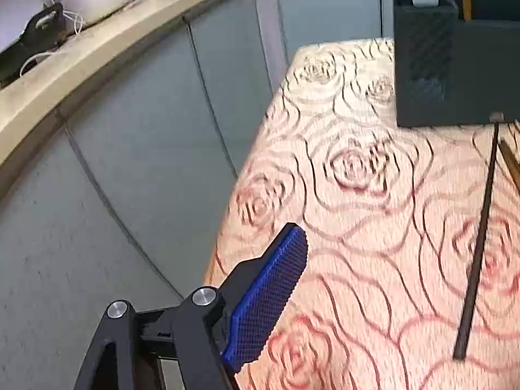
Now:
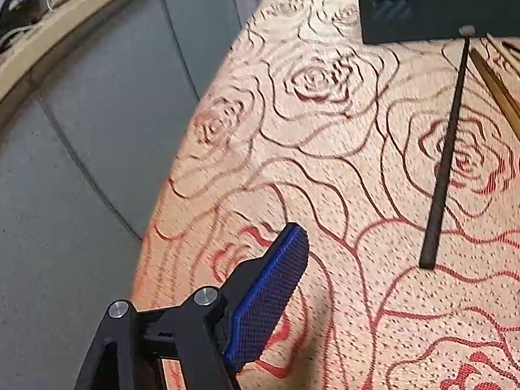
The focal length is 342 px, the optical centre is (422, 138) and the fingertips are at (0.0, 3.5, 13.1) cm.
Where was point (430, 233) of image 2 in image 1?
[461, 330]
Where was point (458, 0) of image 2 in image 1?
[490, 91]
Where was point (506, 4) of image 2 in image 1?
out of view
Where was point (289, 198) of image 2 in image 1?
[337, 292]
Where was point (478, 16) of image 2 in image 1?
[507, 105]
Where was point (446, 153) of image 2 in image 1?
[476, 254]
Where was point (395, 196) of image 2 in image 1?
[432, 294]
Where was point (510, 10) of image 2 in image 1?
out of view
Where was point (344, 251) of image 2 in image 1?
[388, 343]
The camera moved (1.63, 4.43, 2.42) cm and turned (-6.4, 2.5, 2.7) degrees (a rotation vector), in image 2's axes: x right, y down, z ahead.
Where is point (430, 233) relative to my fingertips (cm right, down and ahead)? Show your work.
In image 1: (461, 330)
Lens distortion: too large to triangulate
Depth by eye: about 16.5 cm
Right of the camera = (x - centre x) * depth / focal length = (430 - 422) * 16.5 / 342 = 0.4 cm
Down from the camera = (y - centre y) * depth / focal length = (233 - 138) * 16.5 / 342 = 4.6 cm
Offset = (right, down, depth) - fingertips = (0.4, 4.6, 16.5) - (0.0, 3.5, 13.1) = (0.4, 1.1, 3.4) cm
Would the fingertips close on that exact spot? no
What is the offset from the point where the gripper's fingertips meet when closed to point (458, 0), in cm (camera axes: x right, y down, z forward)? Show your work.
In image 1: (490, 91)
Lens distortion: too large to triangulate
Depth by eye: about 30.7 cm
Right of the camera: about 3.4 cm
Down from the camera: about -13.2 cm
Offset = (right, down, depth) - fingertips = (3.4, -13.2, 30.7) - (0.0, 3.5, 13.1) = (3.4, -16.7, 17.6) cm
Would the fingertips close on that exact spot? no
